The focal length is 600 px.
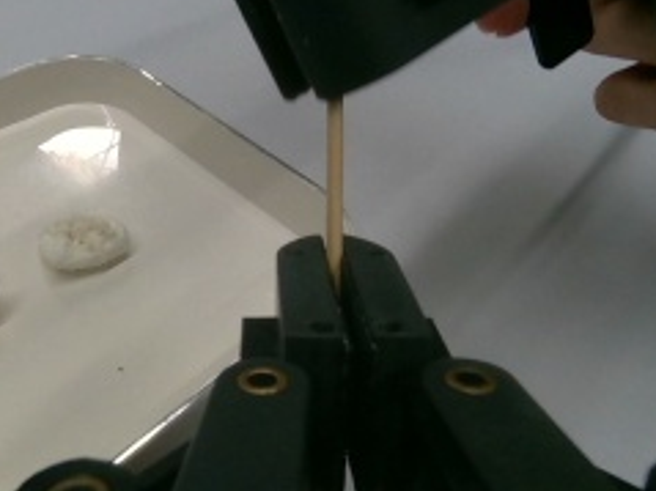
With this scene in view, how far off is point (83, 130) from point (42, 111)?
0.065ft

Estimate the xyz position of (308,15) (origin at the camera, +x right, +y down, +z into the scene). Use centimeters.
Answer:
(-0.3, -3.4, 8.8)

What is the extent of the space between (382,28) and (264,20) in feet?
0.070

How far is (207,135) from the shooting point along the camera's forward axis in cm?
21.3

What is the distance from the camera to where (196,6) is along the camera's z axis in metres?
0.314

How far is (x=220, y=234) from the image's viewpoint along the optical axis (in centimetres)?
19.4

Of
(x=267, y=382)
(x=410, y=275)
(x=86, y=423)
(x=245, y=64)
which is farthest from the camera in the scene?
(x=245, y=64)

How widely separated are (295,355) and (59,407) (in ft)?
0.321

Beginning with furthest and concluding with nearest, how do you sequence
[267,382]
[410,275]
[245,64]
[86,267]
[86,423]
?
[245,64], [410,275], [86,267], [86,423], [267,382]

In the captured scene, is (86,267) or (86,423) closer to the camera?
(86,423)

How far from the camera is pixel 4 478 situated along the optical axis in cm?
12.9

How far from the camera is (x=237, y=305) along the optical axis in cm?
17.6

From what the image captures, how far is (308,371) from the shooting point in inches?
2.91

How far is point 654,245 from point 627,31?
10.3 centimetres

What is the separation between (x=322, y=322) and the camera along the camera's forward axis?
3.01 inches

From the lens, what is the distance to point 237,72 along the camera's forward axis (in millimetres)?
273

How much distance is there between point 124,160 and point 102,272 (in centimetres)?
5.5

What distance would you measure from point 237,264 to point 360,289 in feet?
0.362

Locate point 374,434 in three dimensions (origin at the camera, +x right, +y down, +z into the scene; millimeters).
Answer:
(5, 23, 73)

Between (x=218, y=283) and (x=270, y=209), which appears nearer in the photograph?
(x=218, y=283)

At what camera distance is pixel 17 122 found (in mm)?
216

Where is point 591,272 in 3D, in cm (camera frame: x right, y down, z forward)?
(9.0, 1.0, 21.5)

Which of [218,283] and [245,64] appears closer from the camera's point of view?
[218,283]
